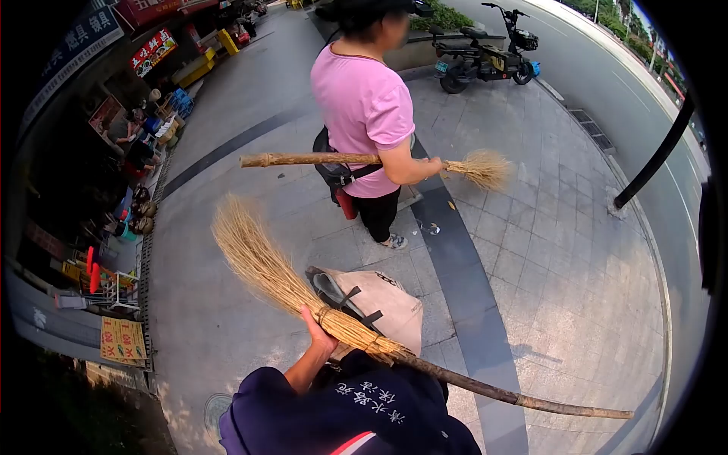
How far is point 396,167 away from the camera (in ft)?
1.906

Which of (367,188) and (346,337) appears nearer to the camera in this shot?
(346,337)

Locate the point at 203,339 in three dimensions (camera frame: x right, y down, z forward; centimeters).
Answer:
(-138.4, 91.0, 155.5)

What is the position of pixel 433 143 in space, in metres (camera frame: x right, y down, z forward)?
(0.617, -0.786, 1.813)

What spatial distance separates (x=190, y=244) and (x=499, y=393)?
2.473 m

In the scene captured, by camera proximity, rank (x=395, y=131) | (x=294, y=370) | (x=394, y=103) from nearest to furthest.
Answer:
(x=294, y=370) → (x=394, y=103) → (x=395, y=131)

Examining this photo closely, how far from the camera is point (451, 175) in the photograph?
1578mm

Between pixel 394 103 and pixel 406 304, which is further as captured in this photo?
pixel 406 304

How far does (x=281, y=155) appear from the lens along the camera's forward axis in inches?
16.32

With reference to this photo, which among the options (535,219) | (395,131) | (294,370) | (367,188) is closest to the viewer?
(294,370)

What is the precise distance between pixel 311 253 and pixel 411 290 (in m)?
0.744

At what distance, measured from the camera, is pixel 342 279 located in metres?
0.728

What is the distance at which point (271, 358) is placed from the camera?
53.19 inches

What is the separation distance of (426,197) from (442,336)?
0.917 m

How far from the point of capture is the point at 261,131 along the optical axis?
2.347m

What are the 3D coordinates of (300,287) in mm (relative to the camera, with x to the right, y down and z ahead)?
(-157, 136, 581)

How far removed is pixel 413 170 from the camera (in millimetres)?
604

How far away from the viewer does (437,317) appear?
1289 mm

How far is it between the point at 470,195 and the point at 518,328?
0.974 meters

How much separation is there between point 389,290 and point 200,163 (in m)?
3.036

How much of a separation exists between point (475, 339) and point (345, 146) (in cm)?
125.2

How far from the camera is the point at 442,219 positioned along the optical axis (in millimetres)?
1481

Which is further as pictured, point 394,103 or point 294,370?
point 394,103
